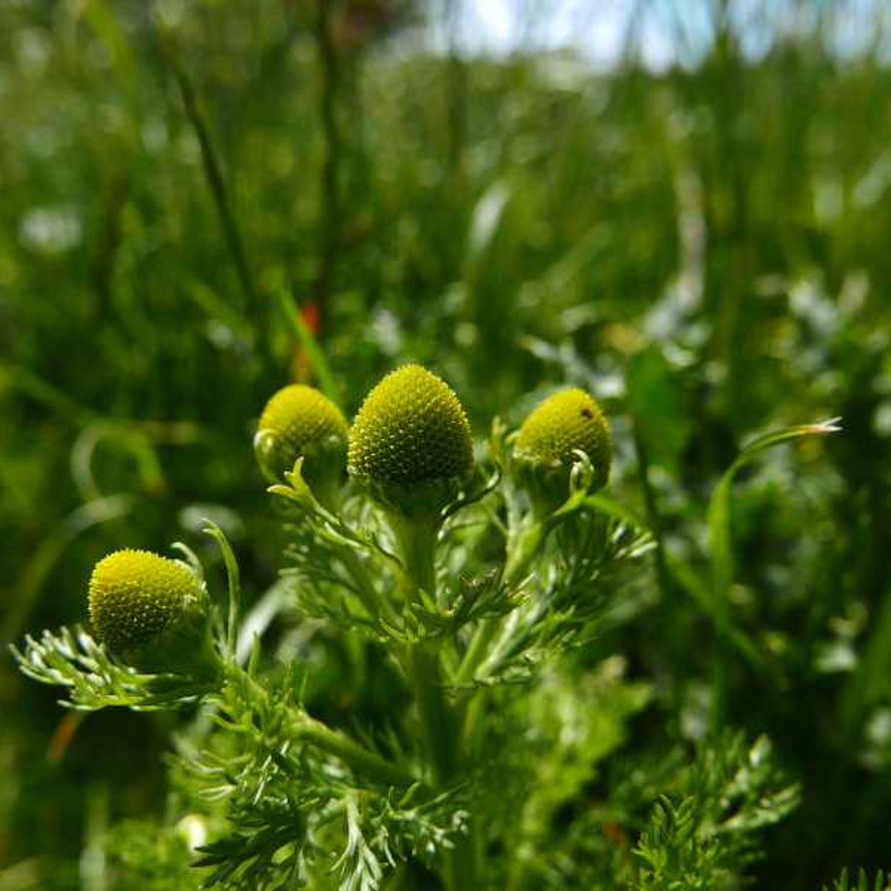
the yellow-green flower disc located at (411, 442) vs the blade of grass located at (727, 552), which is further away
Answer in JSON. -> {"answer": "blade of grass"}
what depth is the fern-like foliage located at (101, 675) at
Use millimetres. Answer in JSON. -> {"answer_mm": 68}
